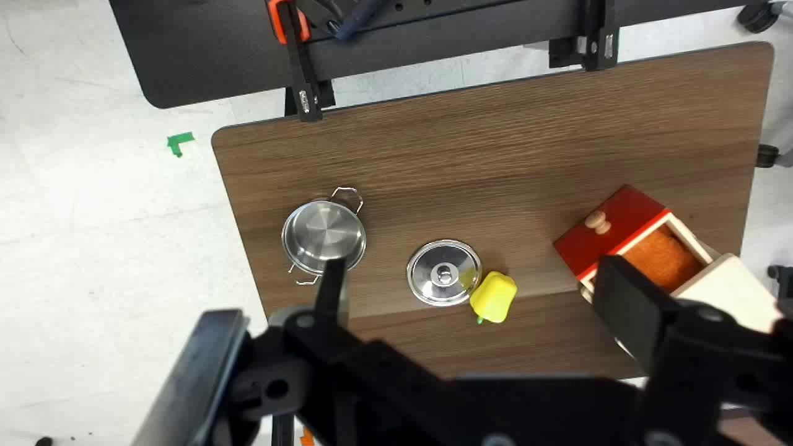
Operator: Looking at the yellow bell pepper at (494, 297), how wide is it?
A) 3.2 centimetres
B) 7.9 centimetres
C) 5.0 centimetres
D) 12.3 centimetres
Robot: C) 5.0 centimetres
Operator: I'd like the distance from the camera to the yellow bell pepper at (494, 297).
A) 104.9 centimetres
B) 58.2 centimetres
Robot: B) 58.2 centimetres
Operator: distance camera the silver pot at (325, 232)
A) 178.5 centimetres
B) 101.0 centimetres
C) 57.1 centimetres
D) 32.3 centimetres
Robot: C) 57.1 centimetres
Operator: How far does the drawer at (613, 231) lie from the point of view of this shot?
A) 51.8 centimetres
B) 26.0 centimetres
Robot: A) 51.8 centimetres
